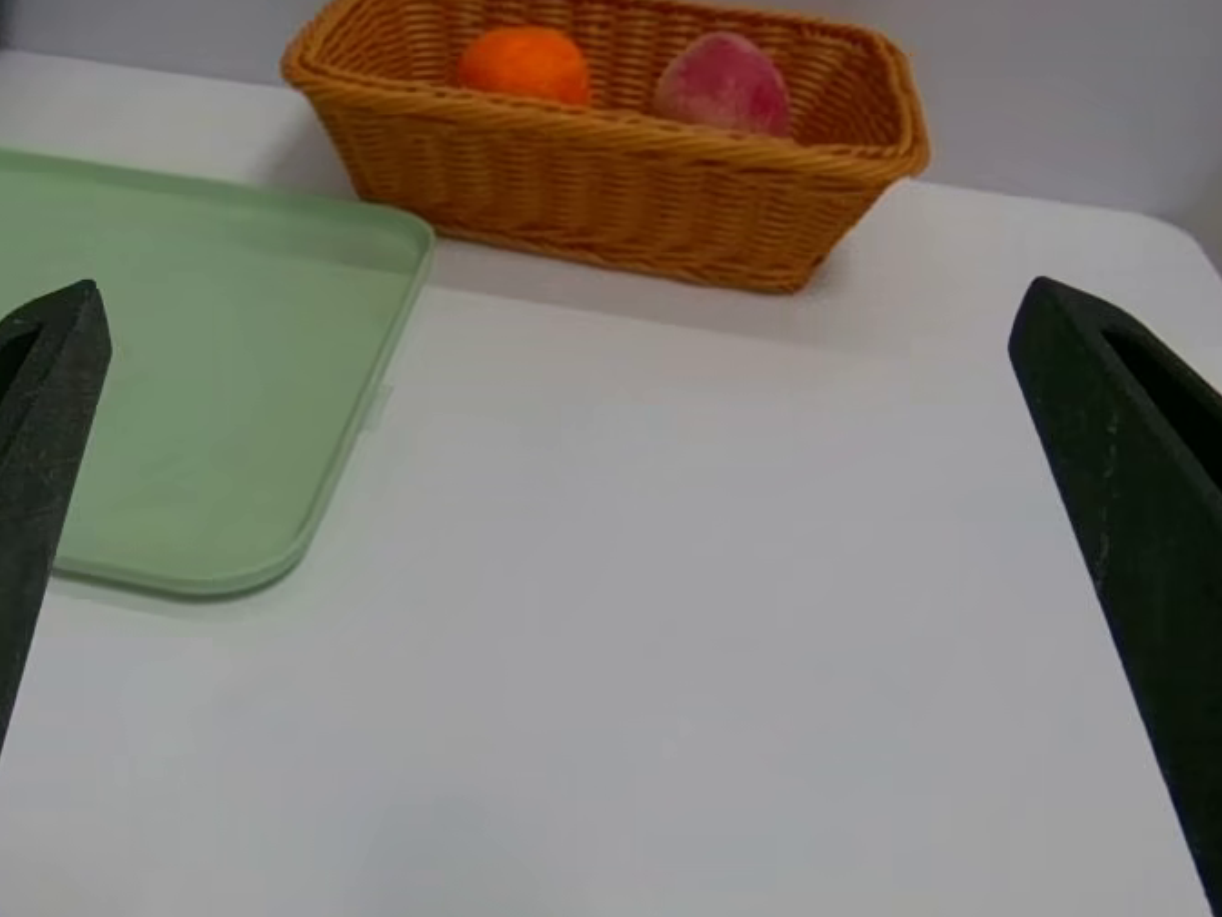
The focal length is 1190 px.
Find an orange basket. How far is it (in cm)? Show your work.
Location: (611, 186)
Edges: (299, 88), (918, 172)
Apparent size = sqrt((918 - 299)^2 + (172 - 88)^2) = 625 px
Real size: about 26.7 cm
Distance = focal length * real size / apparent size = 1190 * 26.7 / 625 = 50.8 cm
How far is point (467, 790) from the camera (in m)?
0.33
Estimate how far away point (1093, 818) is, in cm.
33.3
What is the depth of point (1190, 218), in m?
0.69
